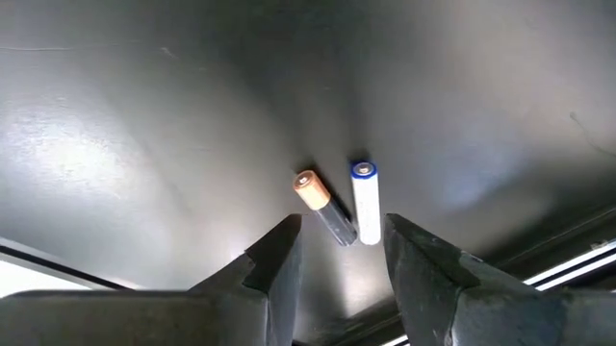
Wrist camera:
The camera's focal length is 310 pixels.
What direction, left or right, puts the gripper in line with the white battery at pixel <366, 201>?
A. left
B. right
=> B. right
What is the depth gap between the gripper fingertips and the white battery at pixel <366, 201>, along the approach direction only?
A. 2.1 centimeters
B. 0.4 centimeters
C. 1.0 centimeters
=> A. 2.1 centimeters
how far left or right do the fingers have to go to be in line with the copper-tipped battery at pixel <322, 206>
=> left 0.5 centimeters
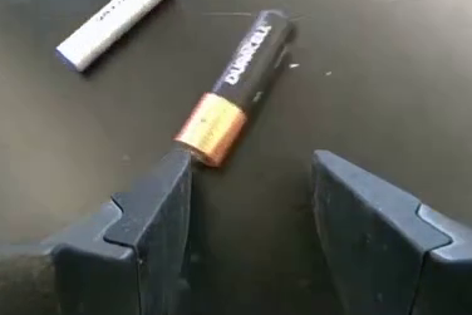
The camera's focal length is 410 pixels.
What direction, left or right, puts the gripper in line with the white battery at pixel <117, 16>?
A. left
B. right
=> A. left
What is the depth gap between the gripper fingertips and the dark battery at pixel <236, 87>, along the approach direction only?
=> 1.3 centimeters
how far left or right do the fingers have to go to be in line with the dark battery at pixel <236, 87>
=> left 0.4 centimeters
